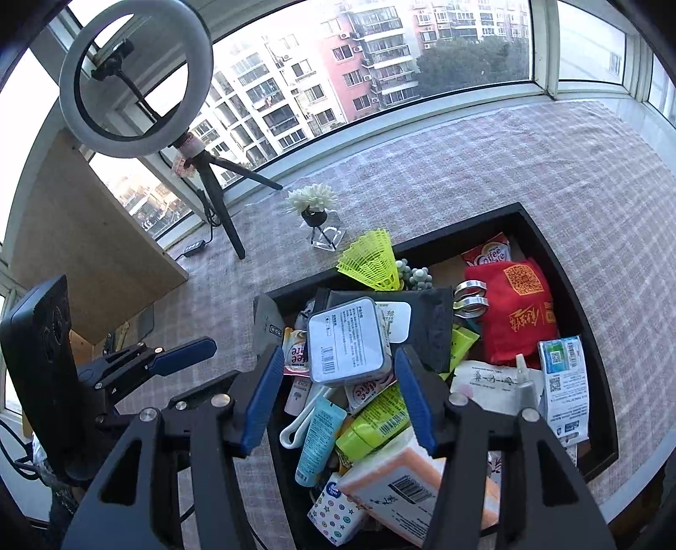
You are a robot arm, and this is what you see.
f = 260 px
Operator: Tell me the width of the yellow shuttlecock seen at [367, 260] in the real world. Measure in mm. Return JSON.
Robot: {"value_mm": 55}
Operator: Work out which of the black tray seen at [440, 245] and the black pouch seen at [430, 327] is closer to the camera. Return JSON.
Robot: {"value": "black pouch"}
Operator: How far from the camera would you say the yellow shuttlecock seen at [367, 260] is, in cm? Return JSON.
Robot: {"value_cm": 24.2}
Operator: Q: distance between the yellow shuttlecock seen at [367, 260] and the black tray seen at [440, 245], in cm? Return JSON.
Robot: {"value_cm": 8.6}
